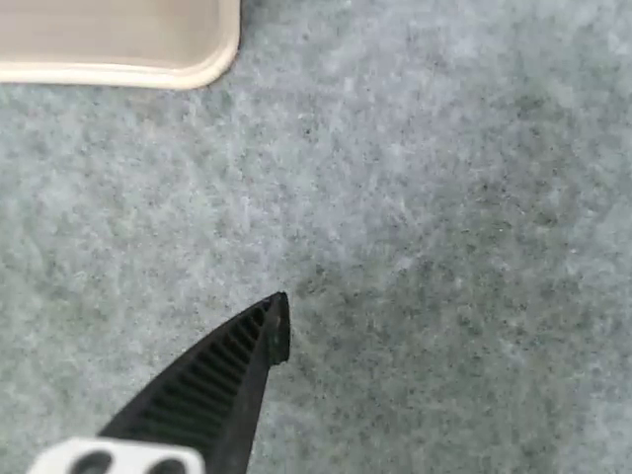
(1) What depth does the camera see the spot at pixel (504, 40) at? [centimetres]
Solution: The spot at pixel (504, 40) sits about 14.9 cm away.
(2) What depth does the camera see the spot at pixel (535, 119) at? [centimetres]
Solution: The spot at pixel (535, 119) sits about 14.7 cm away.
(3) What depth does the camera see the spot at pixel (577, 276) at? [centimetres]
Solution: The spot at pixel (577, 276) sits about 14.2 cm away.
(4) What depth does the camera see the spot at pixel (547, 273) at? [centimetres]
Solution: The spot at pixel (547, 273) sits about 14.2 cm away.
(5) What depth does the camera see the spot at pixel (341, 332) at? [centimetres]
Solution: The spot at pixel (341, 332) sits about 14.1 cm away.
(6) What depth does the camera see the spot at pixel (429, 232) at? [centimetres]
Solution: The spot at pixel (429, 232) sits about 14.3 cm away.
